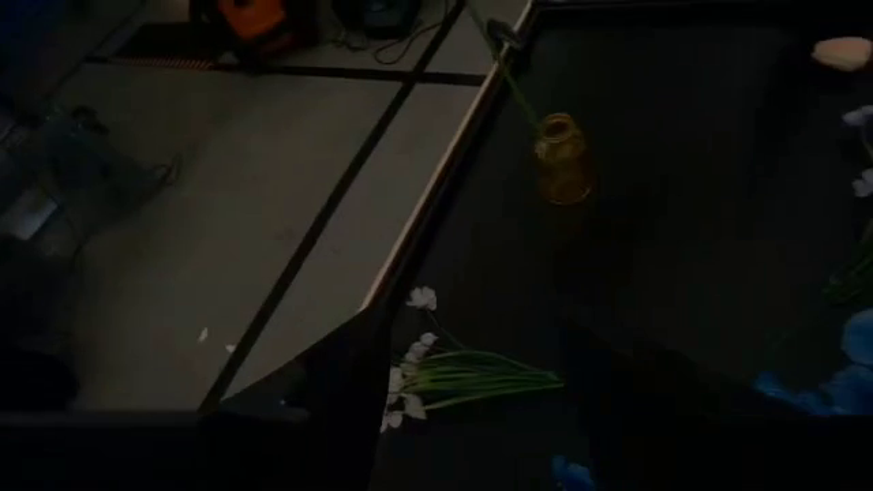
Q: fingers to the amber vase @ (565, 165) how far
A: 38.7 centimetres
